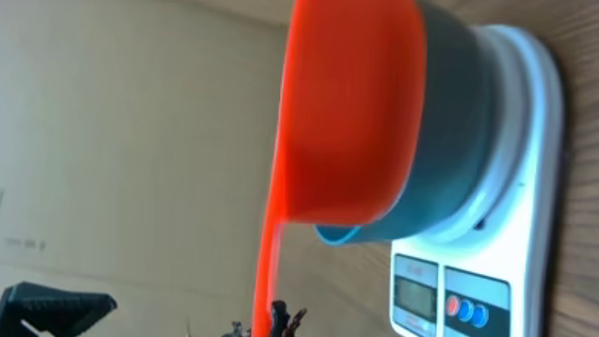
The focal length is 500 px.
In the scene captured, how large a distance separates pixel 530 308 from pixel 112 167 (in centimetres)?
95.7

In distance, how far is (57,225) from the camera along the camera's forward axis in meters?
1.035

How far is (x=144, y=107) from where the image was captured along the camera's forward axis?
1.069 meters

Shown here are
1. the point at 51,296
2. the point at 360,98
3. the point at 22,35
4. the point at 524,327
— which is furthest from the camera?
the point at 22,35

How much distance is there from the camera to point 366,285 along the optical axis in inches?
19.48

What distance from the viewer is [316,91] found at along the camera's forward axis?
0.191 m

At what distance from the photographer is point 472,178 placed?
0.278 metres

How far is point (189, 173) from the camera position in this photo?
3.615ft

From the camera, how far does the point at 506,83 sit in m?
0.279

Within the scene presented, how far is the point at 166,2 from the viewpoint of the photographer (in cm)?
106.3

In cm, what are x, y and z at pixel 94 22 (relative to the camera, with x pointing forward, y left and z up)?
(103.1, 43.3, 30.8)

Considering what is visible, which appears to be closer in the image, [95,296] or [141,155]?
[95,296]

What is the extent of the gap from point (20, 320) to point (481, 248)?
1.148 ft

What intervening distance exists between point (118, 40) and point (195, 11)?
17.6 cm

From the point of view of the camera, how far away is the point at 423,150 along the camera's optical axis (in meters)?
0.251

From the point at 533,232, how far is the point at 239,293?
0.945m

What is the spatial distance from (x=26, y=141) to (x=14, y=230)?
0.622 ft

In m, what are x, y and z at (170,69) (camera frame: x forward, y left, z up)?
(1.077, 0.281, 0.215)

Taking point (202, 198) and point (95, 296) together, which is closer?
point (95, 296)

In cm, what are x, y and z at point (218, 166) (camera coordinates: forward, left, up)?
(111.8, 18.4, 0.5)

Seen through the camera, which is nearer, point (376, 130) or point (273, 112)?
point (376, 130)

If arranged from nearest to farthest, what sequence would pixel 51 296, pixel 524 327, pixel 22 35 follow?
1. pixel 524 327
2. pixel 51 296
3. pixel 22 35

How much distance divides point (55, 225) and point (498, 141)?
99.6cm
